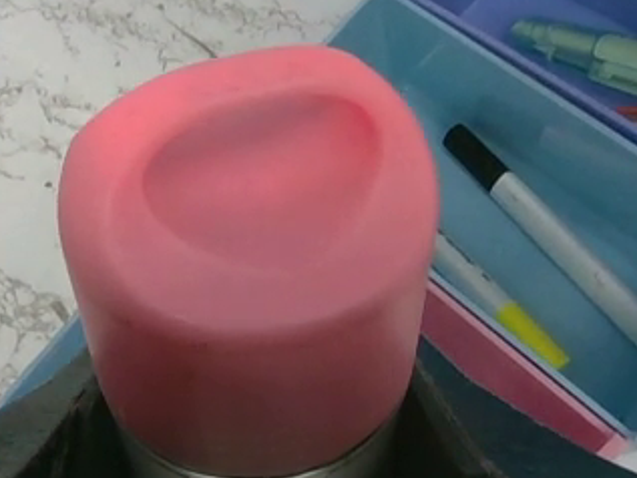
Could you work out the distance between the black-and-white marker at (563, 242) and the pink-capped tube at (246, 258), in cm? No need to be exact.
25
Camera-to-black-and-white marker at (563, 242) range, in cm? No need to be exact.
31
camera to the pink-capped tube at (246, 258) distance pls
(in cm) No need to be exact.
8
